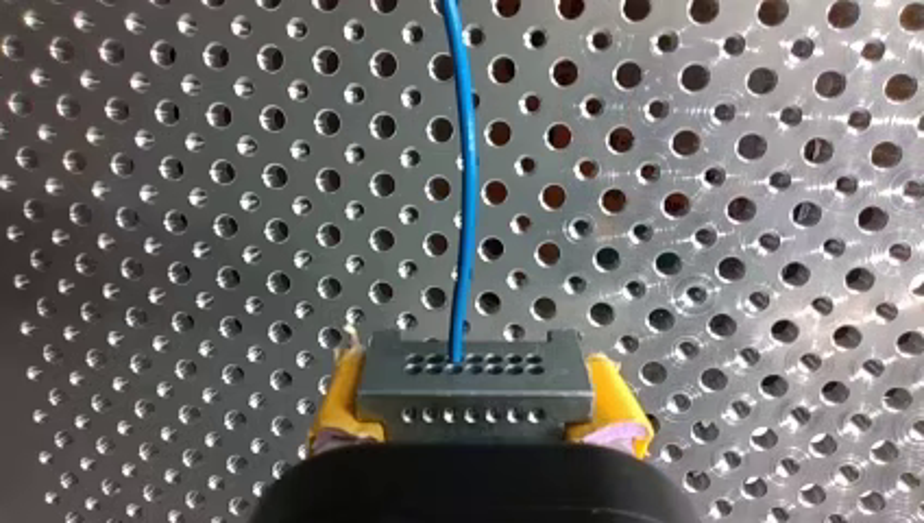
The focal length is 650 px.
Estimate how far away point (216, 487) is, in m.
0.28
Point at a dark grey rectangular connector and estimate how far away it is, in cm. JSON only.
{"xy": [504, 397], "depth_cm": 11.8}
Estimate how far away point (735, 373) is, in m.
0.23
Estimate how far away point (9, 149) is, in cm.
25.2
